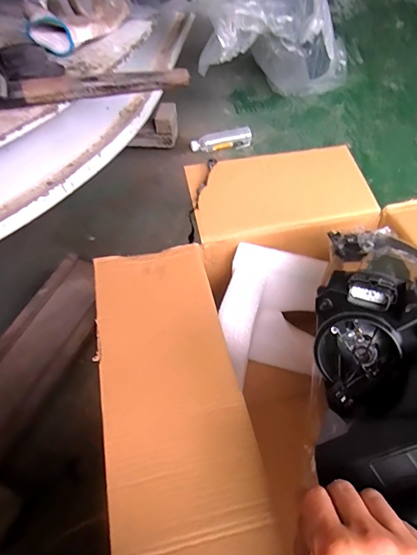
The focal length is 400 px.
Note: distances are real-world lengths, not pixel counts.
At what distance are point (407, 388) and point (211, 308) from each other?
11.07 inches

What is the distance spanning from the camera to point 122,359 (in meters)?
0.50

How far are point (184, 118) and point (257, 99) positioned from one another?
0.30m

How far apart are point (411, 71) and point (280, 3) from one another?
119.4cm

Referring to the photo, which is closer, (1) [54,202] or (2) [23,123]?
(2) [23,123]

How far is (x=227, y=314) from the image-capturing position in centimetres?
58.9

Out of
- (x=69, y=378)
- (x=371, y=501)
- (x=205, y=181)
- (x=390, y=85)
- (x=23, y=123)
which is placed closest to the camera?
(x=371, y=501)

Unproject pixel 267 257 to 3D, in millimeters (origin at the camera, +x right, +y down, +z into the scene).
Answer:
(93, -31, 639)

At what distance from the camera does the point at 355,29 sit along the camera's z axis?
192.3 cm

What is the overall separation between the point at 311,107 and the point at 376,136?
28.8cm

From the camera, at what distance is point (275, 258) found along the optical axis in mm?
637

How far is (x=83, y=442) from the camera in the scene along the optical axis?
2.480 feet

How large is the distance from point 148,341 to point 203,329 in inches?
2.92

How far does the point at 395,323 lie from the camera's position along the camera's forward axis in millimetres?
368

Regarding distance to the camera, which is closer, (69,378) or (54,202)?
(54,202)

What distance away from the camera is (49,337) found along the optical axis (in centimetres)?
89.0

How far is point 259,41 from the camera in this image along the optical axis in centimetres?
141.8

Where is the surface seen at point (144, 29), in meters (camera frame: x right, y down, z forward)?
(-0.104, -0.405, 0.653)

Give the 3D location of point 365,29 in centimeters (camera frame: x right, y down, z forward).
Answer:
(74.2, -118.0, 190.4)

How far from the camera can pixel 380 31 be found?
1864 millimetres

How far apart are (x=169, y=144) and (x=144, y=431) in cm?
109.9

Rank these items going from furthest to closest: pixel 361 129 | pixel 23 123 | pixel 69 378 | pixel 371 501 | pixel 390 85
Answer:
1. pixel 390 85
2. pixel 361 129
3. pixel 69 378
4. pixel 23 123
5. pixel 371 501

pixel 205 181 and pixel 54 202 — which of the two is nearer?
pixel 54 202
